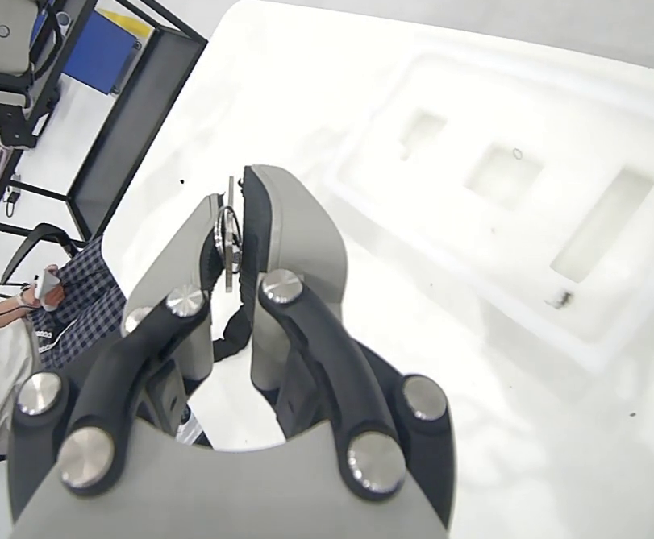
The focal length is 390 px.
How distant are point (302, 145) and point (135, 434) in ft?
1.653

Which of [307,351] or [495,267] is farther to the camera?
[495,267]

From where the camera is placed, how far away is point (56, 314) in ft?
2.797

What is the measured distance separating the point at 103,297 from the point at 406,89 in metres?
0.760

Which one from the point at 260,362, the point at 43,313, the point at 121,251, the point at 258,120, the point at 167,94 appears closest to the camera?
the point at 260,362

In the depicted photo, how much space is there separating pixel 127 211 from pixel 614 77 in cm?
76.2

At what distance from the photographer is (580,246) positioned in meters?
0.339

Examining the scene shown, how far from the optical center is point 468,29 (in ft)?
3.591

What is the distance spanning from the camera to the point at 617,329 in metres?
0.320

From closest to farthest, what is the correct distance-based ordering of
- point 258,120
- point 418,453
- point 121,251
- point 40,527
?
1. point 40,527
2. point 418,453
3. point 258,120
4. point 121,251

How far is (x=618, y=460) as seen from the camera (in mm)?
342

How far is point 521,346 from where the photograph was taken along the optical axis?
383 millimetres

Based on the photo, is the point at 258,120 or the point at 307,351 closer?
the point at 307,351

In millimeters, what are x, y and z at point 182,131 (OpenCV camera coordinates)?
(-274, -259, 672)

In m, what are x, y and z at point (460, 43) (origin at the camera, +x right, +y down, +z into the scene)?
(0.147, -0.240, 0.403)

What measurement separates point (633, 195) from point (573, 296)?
0.090m

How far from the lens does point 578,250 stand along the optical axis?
33.9 cm

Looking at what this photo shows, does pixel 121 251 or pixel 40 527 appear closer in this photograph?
pixel 40 527

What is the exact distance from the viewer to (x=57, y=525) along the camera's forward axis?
53 mm

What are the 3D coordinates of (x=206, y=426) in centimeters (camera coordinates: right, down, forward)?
(-16.5, 21.3, 54.4)

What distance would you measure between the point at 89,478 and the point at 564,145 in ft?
1.322

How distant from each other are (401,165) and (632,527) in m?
0.341

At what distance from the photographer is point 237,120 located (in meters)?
0.601
